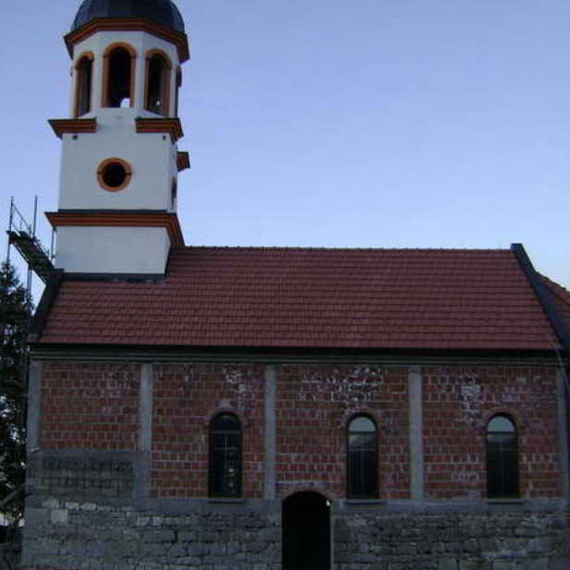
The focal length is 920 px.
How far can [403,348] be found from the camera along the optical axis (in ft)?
67.5

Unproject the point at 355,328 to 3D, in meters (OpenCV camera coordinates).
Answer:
(1.60, 0.99, 21.10)

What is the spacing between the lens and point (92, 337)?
20.5m

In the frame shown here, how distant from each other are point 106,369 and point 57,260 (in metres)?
3.59

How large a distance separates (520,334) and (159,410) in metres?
8.31

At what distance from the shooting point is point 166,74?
2414 cm

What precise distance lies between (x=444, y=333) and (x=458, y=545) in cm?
465

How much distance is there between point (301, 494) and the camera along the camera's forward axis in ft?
68.8

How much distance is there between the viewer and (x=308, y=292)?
22253 mm

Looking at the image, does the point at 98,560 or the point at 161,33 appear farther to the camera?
the point at 161,33

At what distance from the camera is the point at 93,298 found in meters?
21.7

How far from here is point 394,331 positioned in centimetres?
2108

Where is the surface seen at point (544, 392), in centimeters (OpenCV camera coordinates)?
(576, 238, 2071)

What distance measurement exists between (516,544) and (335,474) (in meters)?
4.09

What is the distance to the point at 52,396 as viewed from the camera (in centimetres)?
2025

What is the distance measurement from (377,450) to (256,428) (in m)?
2.70

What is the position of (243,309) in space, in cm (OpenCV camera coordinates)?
(-97, 56, 2157)

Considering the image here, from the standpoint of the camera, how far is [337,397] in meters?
20.5

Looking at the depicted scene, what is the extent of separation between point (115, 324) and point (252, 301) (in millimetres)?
3261

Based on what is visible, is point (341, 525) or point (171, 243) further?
point (171, 243)
